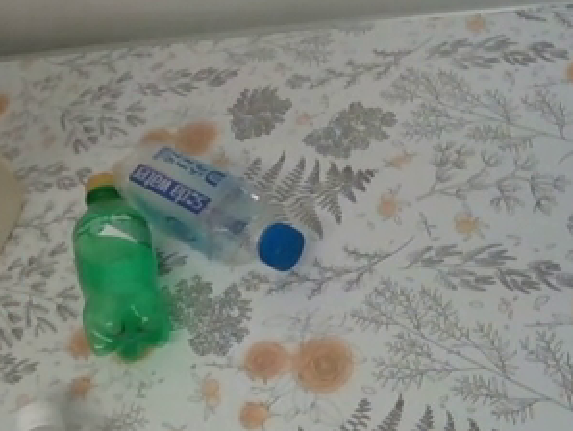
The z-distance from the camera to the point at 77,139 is 0.714 meters.
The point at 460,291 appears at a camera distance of 0.518 meters.
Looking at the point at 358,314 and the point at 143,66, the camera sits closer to the point at 358,314.
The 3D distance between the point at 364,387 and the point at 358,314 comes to 0.053 meters.
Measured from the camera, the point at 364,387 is 0.496 meters away.
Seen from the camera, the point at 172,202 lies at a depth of 0.553 meters.
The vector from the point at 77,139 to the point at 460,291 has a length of 0.392 meters.
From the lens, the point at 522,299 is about 0.503 meters away.
